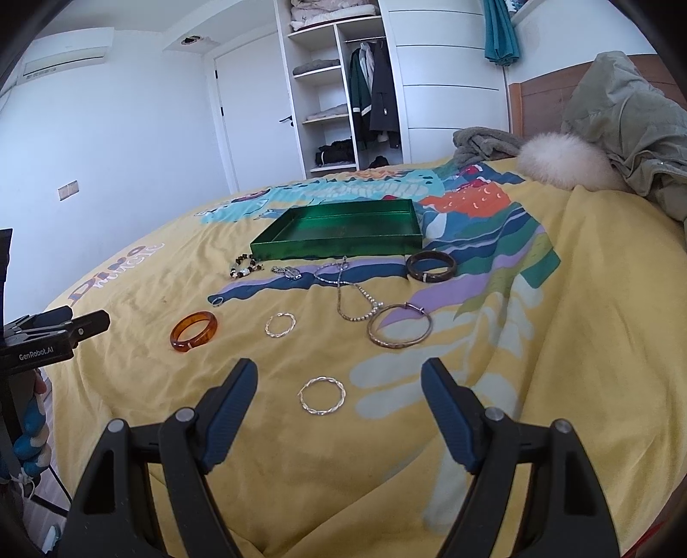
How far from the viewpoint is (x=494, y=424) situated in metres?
0.06

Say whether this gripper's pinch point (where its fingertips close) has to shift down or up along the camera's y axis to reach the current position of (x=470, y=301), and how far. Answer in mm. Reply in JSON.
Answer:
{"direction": "up", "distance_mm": 22}

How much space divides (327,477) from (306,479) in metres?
0.02

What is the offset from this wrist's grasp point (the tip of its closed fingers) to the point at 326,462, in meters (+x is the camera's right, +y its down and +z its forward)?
(-0.011, 0.093, 0.037)

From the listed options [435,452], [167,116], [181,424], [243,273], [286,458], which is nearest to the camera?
[181,424]

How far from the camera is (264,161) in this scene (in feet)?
7.65

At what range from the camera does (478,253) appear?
35.7cm

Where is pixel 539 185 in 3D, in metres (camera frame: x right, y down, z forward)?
(0.384, -0.199, 0.368)

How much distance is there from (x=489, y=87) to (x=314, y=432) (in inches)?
74.59

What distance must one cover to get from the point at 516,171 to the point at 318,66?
1.63 m

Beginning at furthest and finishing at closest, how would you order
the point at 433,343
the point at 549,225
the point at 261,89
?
the point at 261,89, the point at 549,225, the point at 433,343

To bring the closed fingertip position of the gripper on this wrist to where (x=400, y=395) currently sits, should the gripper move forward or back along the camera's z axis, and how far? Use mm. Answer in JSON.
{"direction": "forward", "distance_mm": 72}

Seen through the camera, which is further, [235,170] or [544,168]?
[235,170]

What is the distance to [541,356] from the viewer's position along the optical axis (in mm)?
169

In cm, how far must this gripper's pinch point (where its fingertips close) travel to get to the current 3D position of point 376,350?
13.2

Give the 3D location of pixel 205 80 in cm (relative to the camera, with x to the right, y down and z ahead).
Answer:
(-142.7, -220.4, 185.0)

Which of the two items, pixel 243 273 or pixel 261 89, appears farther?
pixel 261 89

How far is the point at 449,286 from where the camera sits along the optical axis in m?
0.31

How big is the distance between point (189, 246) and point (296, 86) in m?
1.57

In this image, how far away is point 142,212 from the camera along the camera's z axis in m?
1.59

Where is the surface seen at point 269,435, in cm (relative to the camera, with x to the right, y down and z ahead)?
(-5.8, 12.1, 18.9)

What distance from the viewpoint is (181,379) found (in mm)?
248

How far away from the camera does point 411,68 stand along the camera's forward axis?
1.16 meters

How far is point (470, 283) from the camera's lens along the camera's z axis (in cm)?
30.8

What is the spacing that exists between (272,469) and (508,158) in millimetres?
1010

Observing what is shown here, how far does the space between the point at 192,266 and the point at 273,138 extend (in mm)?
2188
